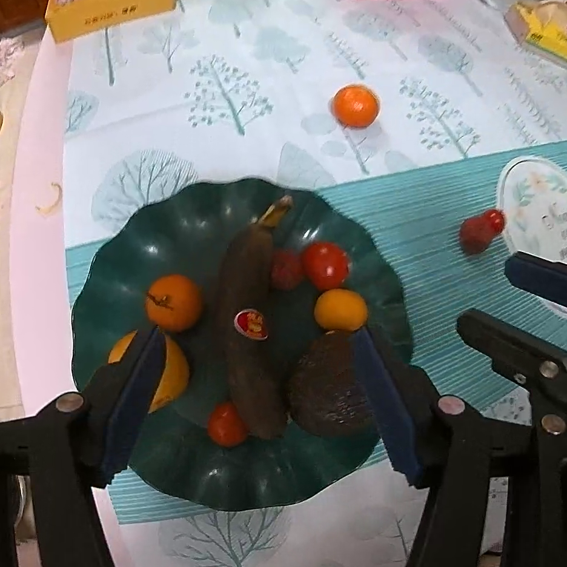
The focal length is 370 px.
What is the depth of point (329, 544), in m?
0.198
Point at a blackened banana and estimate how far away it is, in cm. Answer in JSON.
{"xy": [249, 310], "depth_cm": 23.2}
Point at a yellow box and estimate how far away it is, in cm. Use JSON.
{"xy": [113, 2], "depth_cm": 40.1}
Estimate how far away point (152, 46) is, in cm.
40.6
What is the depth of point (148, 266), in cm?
27.2
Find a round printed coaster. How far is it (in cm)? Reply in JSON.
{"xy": [555, 213], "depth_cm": 32.6}
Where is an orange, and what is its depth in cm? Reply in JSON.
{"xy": [354, 105], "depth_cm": 32.9}
